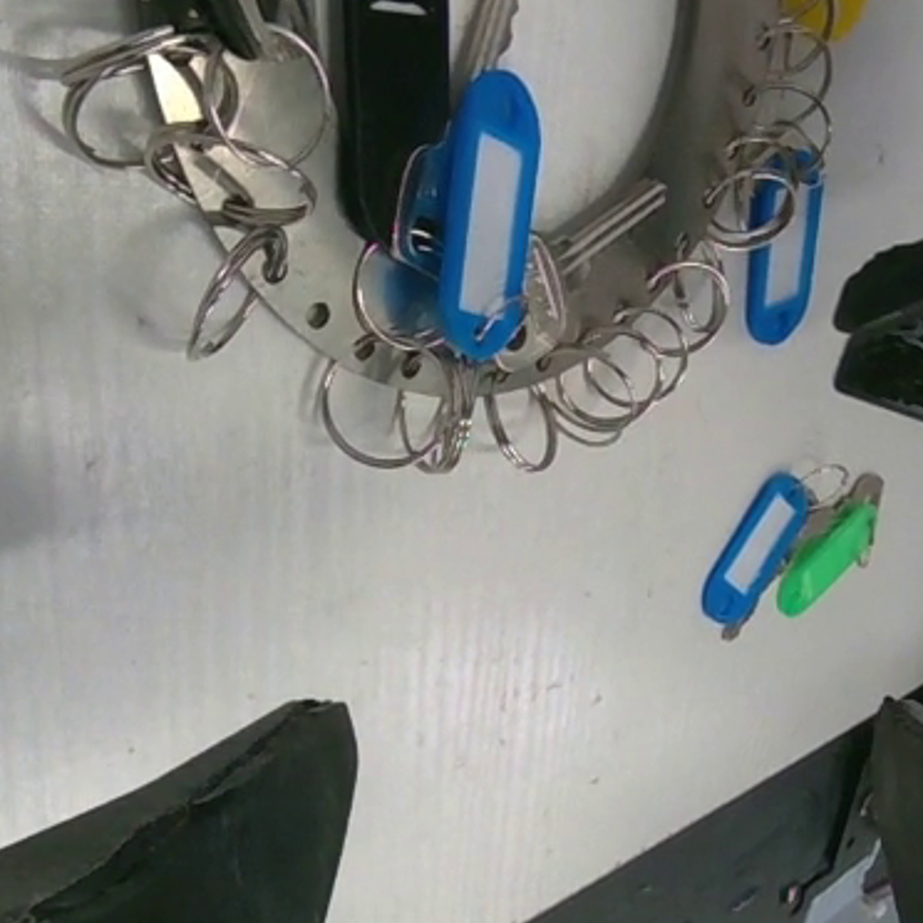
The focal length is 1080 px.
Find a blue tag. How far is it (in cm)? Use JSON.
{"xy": [497, 137], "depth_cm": 19.4}
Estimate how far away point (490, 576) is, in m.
0.25
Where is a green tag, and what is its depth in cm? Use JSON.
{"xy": [839, 547], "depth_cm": 36.9}
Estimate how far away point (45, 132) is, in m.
0.15
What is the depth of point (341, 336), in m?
0.20
